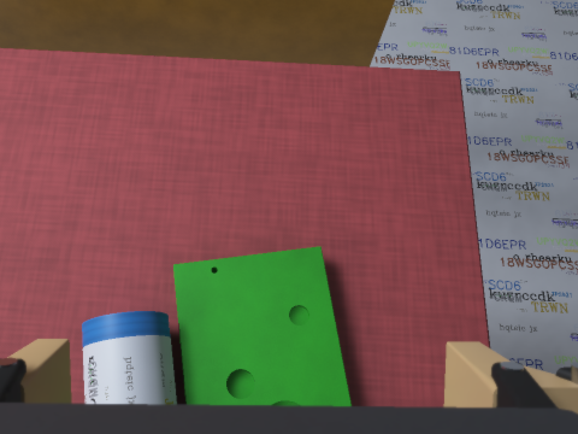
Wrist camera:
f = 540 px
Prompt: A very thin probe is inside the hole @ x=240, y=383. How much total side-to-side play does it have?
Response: 18 millimeters

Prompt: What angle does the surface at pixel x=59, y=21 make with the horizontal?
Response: 90 deg

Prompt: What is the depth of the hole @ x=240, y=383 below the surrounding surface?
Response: 7 millimeters

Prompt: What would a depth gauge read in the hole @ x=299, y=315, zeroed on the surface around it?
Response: 4 millimeters

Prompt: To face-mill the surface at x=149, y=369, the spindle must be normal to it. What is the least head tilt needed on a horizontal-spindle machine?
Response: 54 deg

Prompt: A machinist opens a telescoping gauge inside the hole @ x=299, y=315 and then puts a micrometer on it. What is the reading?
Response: 14 millimeters

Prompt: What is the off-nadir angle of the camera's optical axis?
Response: 21 deg

